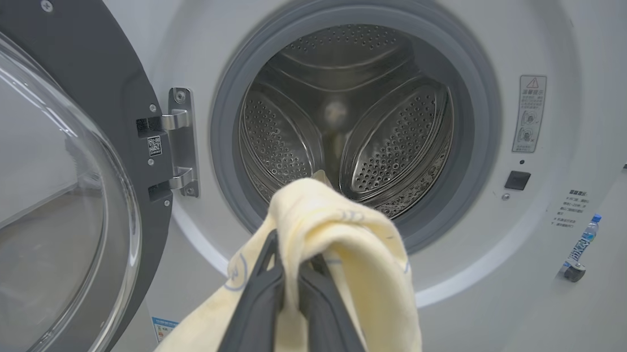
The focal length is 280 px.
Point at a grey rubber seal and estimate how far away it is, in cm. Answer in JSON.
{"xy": [419, 18], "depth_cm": 24.2}
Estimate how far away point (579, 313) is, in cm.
72.6
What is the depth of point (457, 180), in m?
0.324
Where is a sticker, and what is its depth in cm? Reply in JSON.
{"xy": [532, 83], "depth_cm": 26.2}
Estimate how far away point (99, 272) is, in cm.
25.2
